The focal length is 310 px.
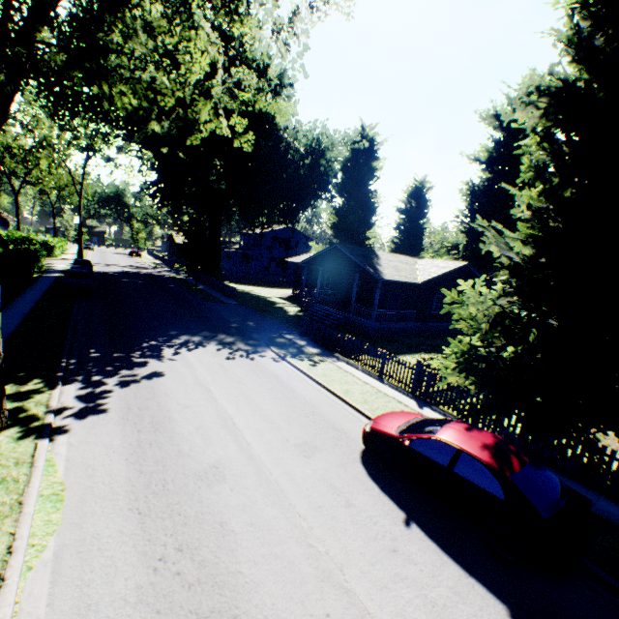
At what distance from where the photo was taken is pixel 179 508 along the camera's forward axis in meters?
6.13

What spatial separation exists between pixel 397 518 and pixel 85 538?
5900 millimetres

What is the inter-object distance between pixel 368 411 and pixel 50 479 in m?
8.85

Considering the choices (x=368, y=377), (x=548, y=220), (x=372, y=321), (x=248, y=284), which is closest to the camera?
(x=548, y=220)

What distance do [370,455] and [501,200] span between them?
31.7m

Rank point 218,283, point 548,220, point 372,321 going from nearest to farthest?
point 548,220
point 372,321
point 218,283

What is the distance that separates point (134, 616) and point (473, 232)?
36086mm

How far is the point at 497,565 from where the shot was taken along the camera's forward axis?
19.2ft

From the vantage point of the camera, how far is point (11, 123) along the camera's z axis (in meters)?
38.4

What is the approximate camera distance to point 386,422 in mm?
8648

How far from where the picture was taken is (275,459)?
7957mm

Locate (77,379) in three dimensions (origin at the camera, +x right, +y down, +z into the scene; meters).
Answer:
(-8.00, 2.42, 10.70)

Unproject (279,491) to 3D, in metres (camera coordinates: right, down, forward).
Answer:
(-0.68, 4.07, 6.91)

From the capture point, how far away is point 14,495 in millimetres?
5773

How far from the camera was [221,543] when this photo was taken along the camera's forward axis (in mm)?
5527

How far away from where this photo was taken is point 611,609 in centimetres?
534

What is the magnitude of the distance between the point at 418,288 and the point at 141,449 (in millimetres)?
23130

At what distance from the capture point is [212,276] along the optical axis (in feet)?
136

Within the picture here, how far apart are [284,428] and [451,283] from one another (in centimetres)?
2371

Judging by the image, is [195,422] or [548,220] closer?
[195,422]

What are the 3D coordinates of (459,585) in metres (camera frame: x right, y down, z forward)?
(2.61, 4.79, 5.37)

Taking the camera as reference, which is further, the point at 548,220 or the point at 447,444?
the point at 548,220

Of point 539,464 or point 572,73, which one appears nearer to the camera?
point 539,464
